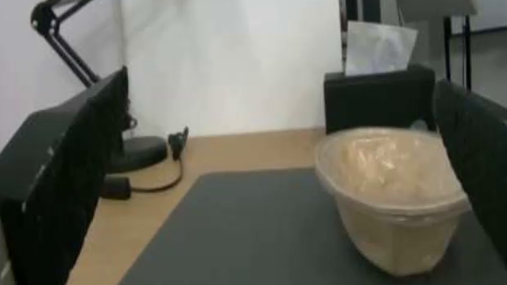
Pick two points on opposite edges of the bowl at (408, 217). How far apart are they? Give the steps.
Actual size: about 16.6 cm
Opposite edges: (364, 129), (434, 267)
Apparent size = sqrt((434 - 364)^2 + (267 - 129)^2) = 155 px
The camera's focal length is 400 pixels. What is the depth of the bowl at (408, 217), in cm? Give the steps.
Distance = focal length * actual size / apparent size = 400 * 16.6 / 155 = 42.8 cm
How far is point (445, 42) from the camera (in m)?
2.784
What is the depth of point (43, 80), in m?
1.009
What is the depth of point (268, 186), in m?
0.596
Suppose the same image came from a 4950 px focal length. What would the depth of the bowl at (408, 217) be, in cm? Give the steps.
Distance = focal length * actual size / apparent size = 4950 * 16.6 / 155 = 530.1 cm
